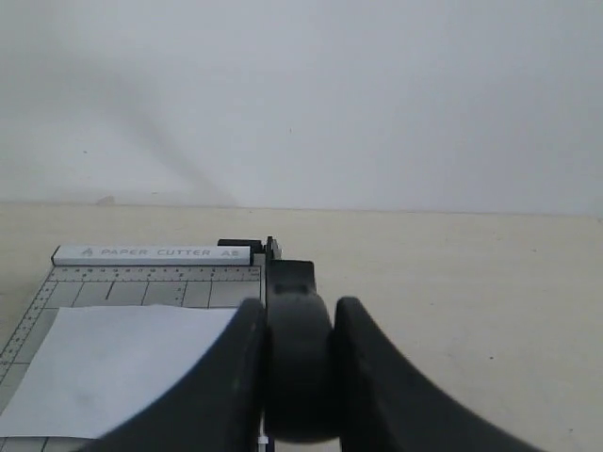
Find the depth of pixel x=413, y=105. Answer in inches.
19.2 inches
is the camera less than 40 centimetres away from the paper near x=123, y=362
Yes
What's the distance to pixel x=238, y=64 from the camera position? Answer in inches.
18.2 inches
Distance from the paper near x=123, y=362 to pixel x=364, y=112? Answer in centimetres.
32.8 centimetres
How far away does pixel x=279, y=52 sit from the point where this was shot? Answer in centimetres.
45.5 centimetres
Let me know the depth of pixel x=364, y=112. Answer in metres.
0.490 metres
